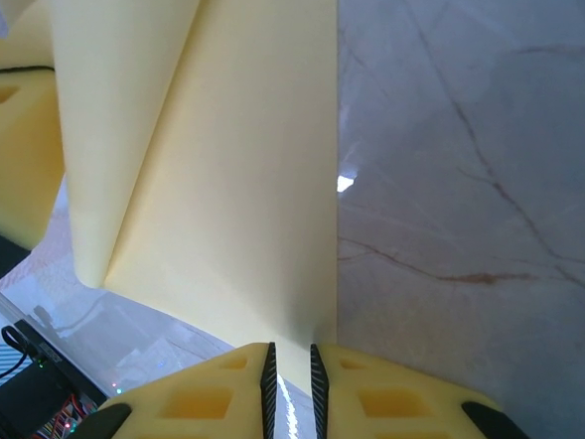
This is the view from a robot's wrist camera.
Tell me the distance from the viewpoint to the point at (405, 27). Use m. about 0.045 m
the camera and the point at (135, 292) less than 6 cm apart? no
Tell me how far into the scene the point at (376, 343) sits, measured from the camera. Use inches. about 3.1 in
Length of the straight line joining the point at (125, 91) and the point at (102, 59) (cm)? about 0.7 cm
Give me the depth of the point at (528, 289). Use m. about 0.053 m
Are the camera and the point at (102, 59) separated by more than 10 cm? no
